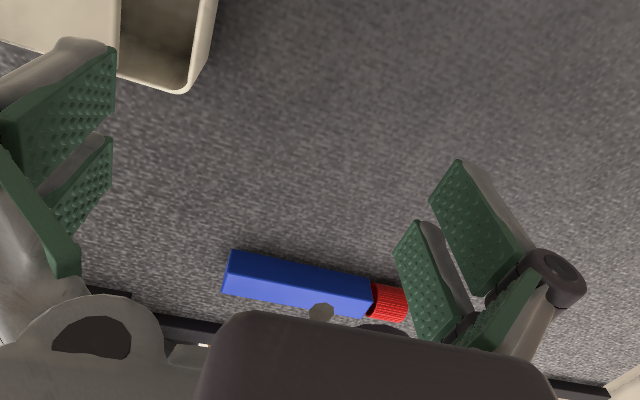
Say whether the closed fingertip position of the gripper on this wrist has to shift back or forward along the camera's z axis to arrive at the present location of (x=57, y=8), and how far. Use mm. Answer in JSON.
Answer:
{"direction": "forward", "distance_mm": 38}

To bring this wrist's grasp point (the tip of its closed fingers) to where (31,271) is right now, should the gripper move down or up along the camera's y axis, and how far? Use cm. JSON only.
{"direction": "down", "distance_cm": 2.0}

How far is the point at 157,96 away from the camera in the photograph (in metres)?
0.260

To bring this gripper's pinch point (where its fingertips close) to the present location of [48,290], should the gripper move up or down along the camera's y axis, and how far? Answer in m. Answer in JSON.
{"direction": "down", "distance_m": 0.023}

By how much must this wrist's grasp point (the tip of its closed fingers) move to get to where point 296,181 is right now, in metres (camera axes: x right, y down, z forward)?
(-0.006, -0.005, 0.174)

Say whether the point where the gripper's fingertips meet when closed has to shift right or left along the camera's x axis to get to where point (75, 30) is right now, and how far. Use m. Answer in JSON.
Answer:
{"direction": "left", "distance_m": 0.102}

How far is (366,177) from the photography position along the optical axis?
0.310 metres

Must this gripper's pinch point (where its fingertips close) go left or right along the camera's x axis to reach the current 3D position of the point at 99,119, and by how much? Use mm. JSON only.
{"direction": "left", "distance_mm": 49}

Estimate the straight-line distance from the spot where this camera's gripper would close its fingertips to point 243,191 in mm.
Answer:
185

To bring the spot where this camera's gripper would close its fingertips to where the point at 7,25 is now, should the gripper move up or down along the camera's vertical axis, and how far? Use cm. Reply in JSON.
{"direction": "up", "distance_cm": 7.1}

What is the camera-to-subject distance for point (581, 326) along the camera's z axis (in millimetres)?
459

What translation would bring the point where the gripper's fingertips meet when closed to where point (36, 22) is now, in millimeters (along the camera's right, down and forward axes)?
(-119, -72, 41)

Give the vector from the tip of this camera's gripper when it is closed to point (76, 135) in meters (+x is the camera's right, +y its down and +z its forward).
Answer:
(-0.048, -0.006, -0.039)

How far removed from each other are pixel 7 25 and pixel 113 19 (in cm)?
4.9

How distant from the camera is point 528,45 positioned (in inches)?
9.83

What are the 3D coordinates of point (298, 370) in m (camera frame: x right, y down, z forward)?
(-0.002, 0.012, 0.027)

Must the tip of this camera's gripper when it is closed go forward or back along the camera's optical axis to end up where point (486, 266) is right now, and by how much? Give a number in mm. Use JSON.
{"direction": "back", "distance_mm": 28}

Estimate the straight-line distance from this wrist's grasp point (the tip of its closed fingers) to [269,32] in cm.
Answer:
14.1
